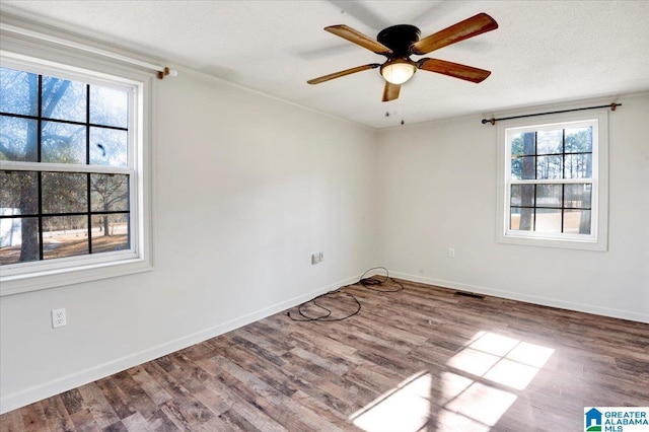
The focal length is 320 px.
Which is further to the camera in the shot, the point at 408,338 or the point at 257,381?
the point at 408,338

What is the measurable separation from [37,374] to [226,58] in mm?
2512

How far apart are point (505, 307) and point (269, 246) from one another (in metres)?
2.79

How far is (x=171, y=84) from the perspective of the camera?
2.63 meters

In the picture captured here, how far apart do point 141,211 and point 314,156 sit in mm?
2128

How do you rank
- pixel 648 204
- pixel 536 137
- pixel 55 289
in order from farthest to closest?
pixel 536 137, pixel 648 204, pixel 55 289

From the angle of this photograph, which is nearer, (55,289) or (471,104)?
(55,289)

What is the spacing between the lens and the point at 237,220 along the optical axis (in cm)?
317

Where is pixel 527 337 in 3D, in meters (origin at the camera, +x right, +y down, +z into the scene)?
(1.86, 1.11, 2.97)

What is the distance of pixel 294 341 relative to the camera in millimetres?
2893

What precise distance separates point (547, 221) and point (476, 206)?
0.80 metres

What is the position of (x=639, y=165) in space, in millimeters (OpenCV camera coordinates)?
(3207, -511, 3303)

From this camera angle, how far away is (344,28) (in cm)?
161

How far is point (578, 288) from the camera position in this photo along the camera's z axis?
364cm

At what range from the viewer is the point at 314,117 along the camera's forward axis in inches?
159

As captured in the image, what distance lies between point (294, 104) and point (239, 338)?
2548 millimetres

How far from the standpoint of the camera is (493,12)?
6.13 feet

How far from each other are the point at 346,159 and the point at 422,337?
2.56m

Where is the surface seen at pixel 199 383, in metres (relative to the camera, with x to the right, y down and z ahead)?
(-0.86, 1.16, 2.24)

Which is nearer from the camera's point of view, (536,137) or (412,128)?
(536,137)

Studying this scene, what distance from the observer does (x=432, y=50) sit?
1.88 m

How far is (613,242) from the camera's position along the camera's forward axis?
3.45 m

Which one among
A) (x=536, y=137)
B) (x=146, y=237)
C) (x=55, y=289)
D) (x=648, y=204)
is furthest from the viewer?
(x=536, y=137)
